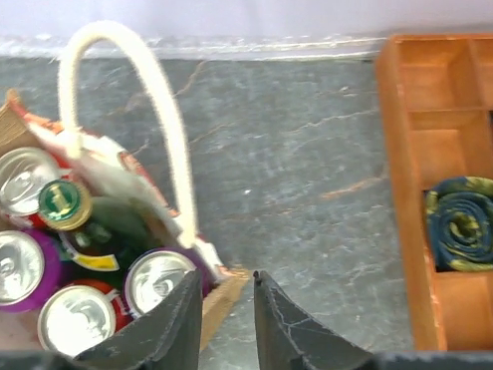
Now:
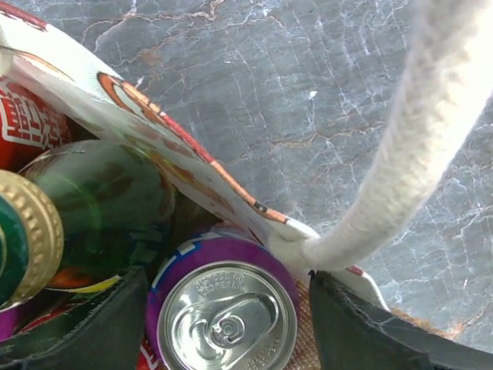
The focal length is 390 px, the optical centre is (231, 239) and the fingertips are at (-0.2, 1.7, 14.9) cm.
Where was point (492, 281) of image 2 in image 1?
[378, 318]
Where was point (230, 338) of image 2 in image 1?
[164, 291]
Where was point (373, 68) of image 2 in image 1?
[285, 178]
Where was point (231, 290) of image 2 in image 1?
[167, 267]
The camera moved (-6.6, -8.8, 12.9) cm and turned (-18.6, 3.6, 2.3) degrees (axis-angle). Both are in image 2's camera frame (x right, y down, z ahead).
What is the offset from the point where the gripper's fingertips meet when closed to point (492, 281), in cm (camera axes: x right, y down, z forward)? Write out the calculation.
Match in image 1: (378, 318)
Lens distortion: small
Corrected for the turn = (378, 318) rotated by (18.6, -3.6, -2.3) degrees = (350, 184)
Disparity in x = 350 - 492 = -142 px
Pixels from centre = 350 - 231 = 119 px
Depth = (focal length × move right - pixels from centre × move ahead) / disparity = (390 × (-6.6) - 119 × 12.9) / (-142) = (-2574 - 1535.1) / (-142) = -4109.1 / (-142) = 28.9 cm
Right of the camera ≈ 19.6 cm
Down from the camera ≈ 3.2 cm
From the fingertips = (right, down, depth) - fingertips = (19.6, 3.2, 28.9) - (-0.2, 1.7, 14.9) = (19.8, 1.5, 14.0) cm
Between the fingers? no
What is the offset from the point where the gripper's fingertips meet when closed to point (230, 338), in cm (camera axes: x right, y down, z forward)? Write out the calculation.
Match in image 1: (164, 291)
Lens distortion: small
Corrected for the turn = (164, 291) rotated by (18.6, -3.6, -2.3) degrees = (137, 166)
Disparity in y = 166 - 338 = -172 px
Pixels from centre = 166 - 239 = -73 px
Depth = (focal length × move down - pixels from centre × move ahead) / disparity = (390 × (-8.8) - (-73) × 12.9) / (-172) = (-3432 - (-941.7)) / (-172) = -2490.3 / (-172) = 14.5 cm
Right of the camera = (x - centre x) × depth / focal length = (230 - 231) × 14.5 / 390 = 0.0 cm
Down from the camera = (y - centre y) × depth / focal length = (338 - 239) × 14.5 / 390 = 3.7 cm
From the fingertips = (right, down, depth) - fingertips = (0.0, 3.7, 14.5) - (-0.2, 1.7, 14.9) = (0.2, 2.0, -0.4) cm
Between the fingers? yes
